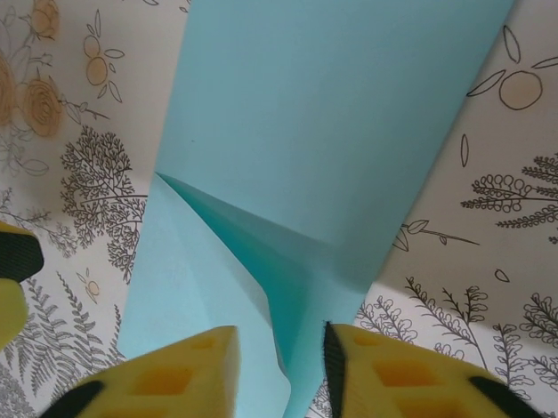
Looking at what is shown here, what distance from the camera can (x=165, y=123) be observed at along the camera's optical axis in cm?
13.4

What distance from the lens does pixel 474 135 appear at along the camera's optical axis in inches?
3.60

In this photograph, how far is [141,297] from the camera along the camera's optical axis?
15.9cm

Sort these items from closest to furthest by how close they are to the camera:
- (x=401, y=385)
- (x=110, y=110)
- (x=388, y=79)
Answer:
(x=401, y=385)
(x=388, y=79)
(x=110, y=110)

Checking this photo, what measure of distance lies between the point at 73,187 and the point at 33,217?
0.040 m

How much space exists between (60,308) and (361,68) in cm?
19.4

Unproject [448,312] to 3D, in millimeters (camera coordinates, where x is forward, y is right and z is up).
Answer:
(103, 51, -31)

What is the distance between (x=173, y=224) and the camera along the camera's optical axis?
0.466 ft

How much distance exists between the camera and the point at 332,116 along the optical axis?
0.350 feet

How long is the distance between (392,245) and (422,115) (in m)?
0.039

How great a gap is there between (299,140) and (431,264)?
55mm

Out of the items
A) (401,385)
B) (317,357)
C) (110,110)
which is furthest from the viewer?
(110,110)

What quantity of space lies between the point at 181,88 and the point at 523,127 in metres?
0.109

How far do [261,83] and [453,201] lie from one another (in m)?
0.070

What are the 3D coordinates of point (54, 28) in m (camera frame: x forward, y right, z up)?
(0.151, -0.099, 0.080)

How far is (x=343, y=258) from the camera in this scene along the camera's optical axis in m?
0.113

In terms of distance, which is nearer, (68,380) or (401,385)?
(401,385)

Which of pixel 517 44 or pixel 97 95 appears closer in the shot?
pixel 517 44

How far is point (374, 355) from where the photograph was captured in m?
0.072

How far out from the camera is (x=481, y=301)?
98 mm

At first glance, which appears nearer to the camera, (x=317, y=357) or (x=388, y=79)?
(x=388, y=79)

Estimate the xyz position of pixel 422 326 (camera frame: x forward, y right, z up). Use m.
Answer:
(0.107, 0.044, -0.036)

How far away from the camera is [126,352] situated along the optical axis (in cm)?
17.1
